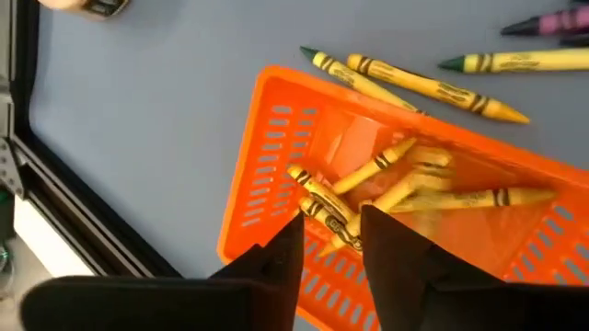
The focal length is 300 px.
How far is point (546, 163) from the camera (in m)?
0.095
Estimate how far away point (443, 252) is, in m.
0.070
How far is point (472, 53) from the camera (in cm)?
14.5
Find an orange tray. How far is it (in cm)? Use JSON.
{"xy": [319, 127], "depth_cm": 18.8}
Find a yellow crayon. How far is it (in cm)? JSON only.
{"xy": [481, 105], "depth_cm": 14.1}
